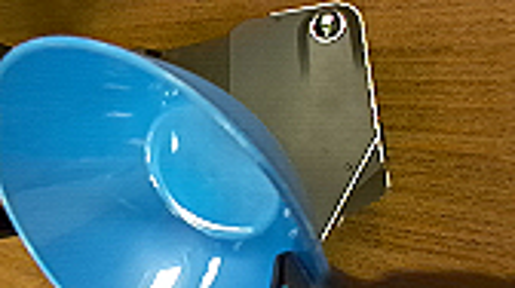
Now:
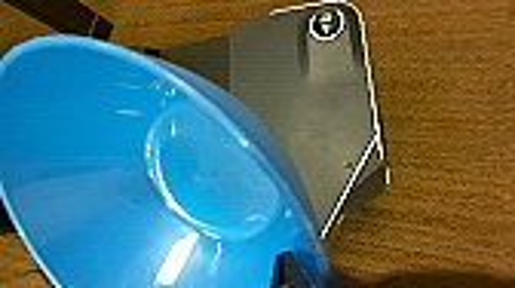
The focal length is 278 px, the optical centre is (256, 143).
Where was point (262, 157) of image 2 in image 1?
on the gripper
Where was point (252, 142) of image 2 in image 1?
on the gripper
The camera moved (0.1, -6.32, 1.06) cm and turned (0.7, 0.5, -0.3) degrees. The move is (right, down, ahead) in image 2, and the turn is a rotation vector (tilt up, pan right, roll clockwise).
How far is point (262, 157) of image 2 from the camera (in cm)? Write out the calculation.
Same point in image 1: it moves with the camera, so can't triangulate
Estimated depth ≈ 8.6 cm
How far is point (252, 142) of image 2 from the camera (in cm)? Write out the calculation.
Same point in image 1: it moves with the camera, so can't triangulate
Estimated depth ≈ 8.6 cm
